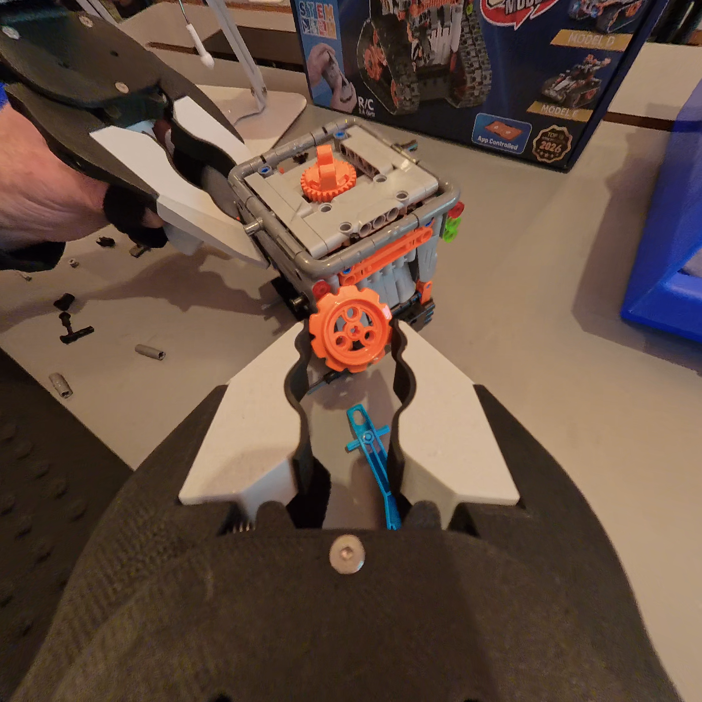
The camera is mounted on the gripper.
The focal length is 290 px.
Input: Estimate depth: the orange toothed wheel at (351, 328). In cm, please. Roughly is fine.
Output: 13 centimeters.
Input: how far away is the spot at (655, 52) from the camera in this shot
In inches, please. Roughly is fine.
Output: 13 inches.
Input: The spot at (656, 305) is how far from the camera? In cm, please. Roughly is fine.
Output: 17 centimeters.
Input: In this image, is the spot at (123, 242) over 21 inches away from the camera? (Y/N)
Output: N.
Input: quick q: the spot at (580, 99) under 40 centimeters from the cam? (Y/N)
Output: Y.
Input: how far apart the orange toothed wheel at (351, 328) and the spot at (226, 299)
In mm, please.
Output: 171 millimeters.
